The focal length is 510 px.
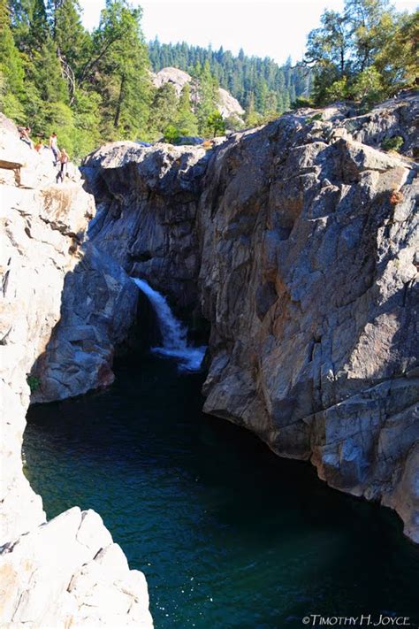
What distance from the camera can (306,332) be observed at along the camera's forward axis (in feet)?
81.9

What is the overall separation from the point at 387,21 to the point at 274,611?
138ft

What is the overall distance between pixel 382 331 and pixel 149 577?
530 inches

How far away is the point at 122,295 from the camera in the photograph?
3919 cm

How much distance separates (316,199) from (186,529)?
56.7 feet

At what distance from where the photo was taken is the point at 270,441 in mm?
25938

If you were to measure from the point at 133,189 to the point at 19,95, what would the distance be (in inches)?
741

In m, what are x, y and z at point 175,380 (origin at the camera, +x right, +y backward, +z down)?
(-2.46, -36.59, 4.80)

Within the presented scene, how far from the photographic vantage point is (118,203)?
175 ft

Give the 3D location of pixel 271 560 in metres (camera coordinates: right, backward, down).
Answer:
(2.15, -17.42, 8.46)

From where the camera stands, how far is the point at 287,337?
26.3 meters

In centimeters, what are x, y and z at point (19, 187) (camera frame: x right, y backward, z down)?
(-1059, -2827, -706)

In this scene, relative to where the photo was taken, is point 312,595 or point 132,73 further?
point 132,73

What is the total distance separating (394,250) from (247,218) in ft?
39.1

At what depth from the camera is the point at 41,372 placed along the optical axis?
3139 centimetres

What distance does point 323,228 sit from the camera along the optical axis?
25719mm

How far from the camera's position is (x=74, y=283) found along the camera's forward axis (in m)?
35.3

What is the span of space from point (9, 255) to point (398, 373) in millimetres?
19385

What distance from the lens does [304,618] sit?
1496 cm

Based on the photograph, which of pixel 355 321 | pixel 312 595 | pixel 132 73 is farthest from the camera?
pixel 132 73

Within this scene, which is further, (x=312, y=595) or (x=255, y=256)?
(x=255, y=256)

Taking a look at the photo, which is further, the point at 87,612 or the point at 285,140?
the point at 285,140

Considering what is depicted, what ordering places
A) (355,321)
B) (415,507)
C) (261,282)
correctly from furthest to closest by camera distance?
(261,282) > (355,321) > (415,507)
